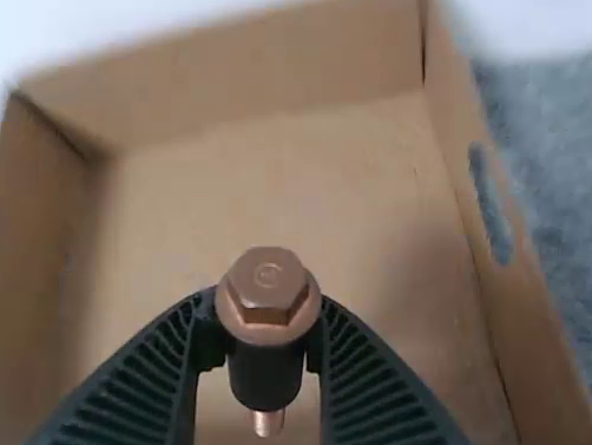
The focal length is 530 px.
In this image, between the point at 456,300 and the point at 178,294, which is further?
the point at 178,294

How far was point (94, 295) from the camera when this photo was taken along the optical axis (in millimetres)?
252

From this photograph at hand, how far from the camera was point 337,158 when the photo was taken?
0.263m

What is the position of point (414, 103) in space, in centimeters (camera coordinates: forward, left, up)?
(26.8, -6.0, 6.0)

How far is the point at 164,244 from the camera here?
0.259m

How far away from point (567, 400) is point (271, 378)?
80 millimetres

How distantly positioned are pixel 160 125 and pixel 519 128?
179 millimetres

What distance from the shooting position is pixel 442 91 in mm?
233

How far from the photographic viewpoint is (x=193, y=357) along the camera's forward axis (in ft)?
0.358

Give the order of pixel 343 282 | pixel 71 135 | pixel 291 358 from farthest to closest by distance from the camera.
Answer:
pixel 71 135 → pixel 343 282 → pixel 291 358

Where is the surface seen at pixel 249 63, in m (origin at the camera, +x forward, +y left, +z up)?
(0.251, 0.022, 0.075)

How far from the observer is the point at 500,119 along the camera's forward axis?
0.255 m

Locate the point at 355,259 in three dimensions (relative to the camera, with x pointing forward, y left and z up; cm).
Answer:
(23.4, -2.6, -1.6)

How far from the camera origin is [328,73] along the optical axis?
10.15 inches

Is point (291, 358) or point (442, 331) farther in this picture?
point (442, 331)

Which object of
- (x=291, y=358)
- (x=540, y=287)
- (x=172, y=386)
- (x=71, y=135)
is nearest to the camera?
(x=172, y=386)

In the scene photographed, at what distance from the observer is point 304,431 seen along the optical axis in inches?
8.02

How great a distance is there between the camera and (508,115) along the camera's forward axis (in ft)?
0.836

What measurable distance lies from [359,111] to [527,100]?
0.081 metres

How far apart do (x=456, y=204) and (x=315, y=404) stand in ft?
0.343

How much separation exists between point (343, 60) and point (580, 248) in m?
0.132

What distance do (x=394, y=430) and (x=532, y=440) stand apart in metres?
0.111

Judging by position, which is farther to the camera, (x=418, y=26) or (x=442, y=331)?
(x=418, y=26)
